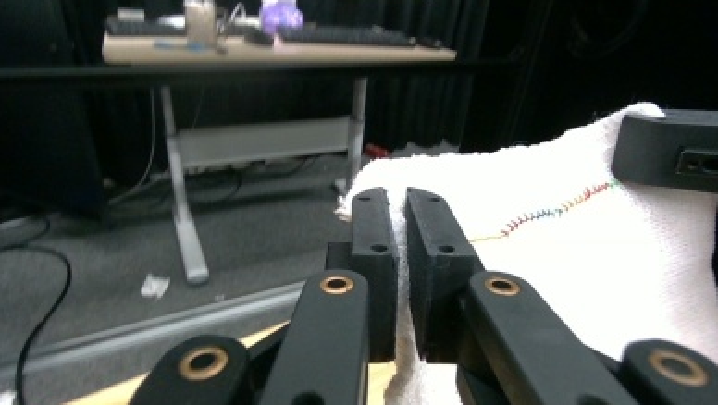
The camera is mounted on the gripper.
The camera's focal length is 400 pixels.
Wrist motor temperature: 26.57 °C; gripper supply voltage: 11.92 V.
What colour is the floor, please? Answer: Dark grey
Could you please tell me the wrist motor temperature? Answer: The wrist motor temperature is 26.57 °C.
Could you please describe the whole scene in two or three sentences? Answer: Black gripper fingers are in the foreground, with a white cloth that has a line of multicoloured stitching held up on the right. Behind them, a desk with a light top and metal legs stands on a grey floor, with several items on top of it. Dark curtains hang in the background, and some cables lie on the floor.
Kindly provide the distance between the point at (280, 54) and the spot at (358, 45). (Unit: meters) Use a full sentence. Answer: The direct distance between the point at (280, 54) and the spot at (358, 45) works out to 0.30 m.
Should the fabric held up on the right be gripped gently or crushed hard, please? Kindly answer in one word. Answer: Gently
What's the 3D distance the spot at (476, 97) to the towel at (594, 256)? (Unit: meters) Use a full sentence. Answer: The straight-line distance between the spot at (476, 97) and the towel at (594, 256) is 1.32 m.
